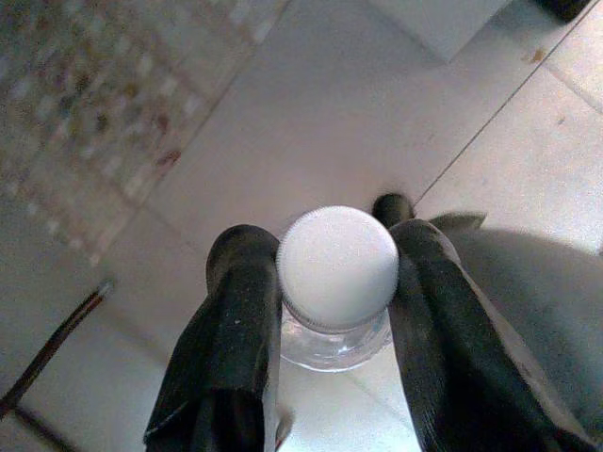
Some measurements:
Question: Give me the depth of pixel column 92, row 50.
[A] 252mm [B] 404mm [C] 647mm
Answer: C

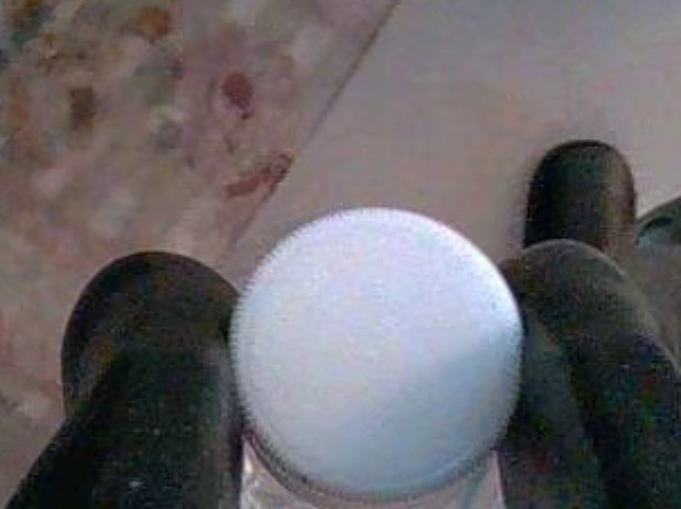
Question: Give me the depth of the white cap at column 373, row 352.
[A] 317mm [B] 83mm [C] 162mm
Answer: B

